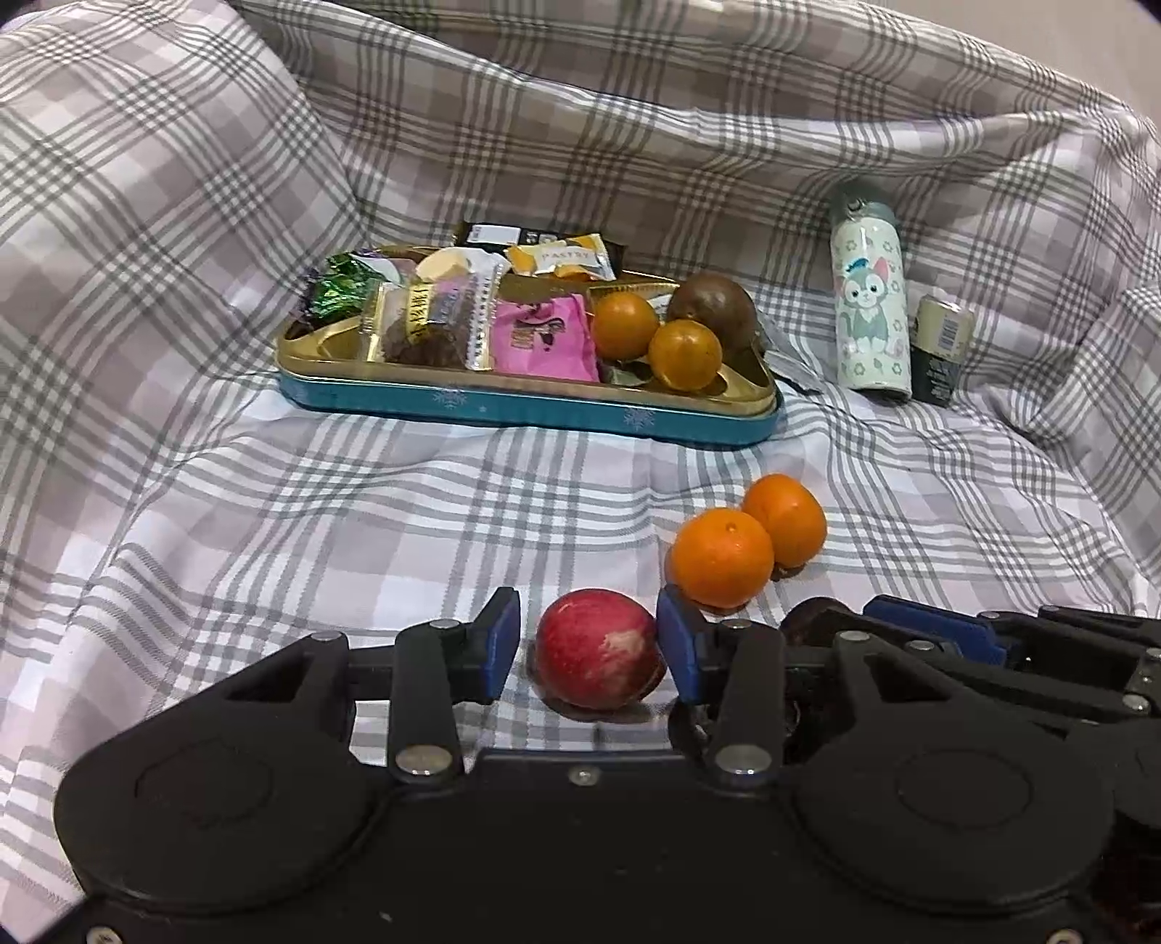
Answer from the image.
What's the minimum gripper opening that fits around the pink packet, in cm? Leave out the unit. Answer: 6
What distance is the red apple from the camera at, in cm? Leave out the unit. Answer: 15
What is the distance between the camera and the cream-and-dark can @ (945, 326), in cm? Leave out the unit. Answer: 38
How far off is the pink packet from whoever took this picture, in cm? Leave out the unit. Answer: 29
